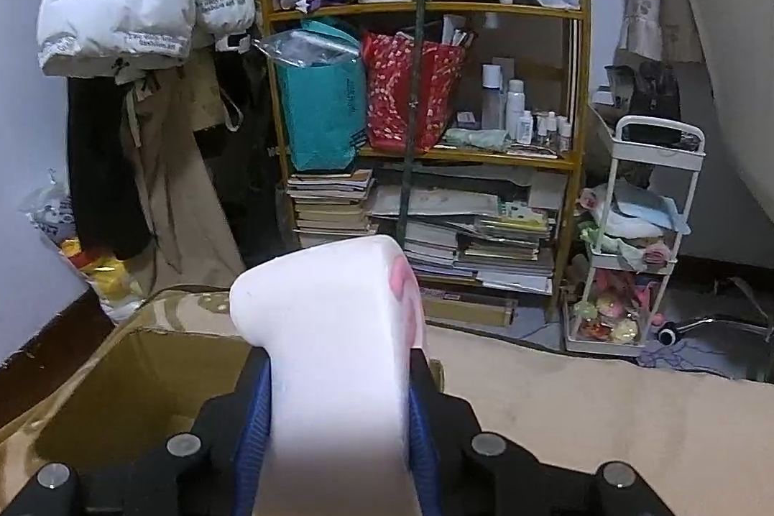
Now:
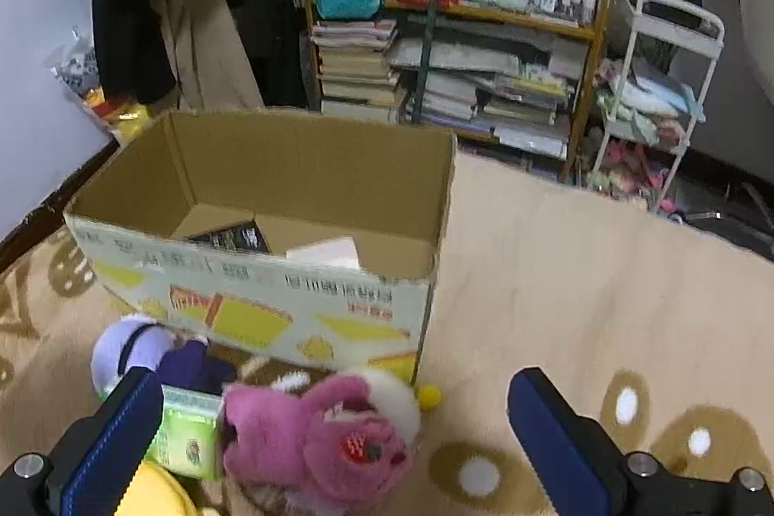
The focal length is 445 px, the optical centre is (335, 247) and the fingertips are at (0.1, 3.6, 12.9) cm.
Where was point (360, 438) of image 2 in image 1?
out of view
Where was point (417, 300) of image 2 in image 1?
out of view
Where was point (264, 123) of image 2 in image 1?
[234, 347]
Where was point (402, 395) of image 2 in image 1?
out of view
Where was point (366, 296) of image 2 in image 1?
out of view
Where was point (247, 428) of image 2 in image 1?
out of view
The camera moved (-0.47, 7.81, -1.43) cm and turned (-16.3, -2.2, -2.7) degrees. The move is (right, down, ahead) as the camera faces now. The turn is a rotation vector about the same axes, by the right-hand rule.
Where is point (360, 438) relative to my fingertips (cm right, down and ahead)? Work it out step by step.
Same point in image 1: out of view, so can't triangulate
Estimated depth: about 20.5 cm
Right of the camera: about 1.2 cm
Down from the camera: about 9.4 cm
From the fingertips = (right, down, depth) - fingertips = (1.2, 9.4, 20.5) - (0.1, 3.6, 12.9) = (1.1, 5.8, 7.6) cm
Would the fingertips close on that exact spot? no
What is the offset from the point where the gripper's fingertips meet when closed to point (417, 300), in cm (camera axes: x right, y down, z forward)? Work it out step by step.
Same point in image 1: out of view, so can't triangulate
Estimated depth: about 21.8 cm
Right of the camera = (x - centre x) * depth / focal length = (417 - 335) * 21.8 / 445 = 4.0 cm
Down from the camera = (y - centre y) * depth / focal length = (300 - 247) * 21.8 / 445 = 2.6 cm
From the fingertips = (right, down, depth) - fingertips = (4.0, 2.6, 21.8) - (0.1, 3.6, 12.9) = (3.9, -1.0, 8.9) cm
Would the fingertips close on that exact spot? no
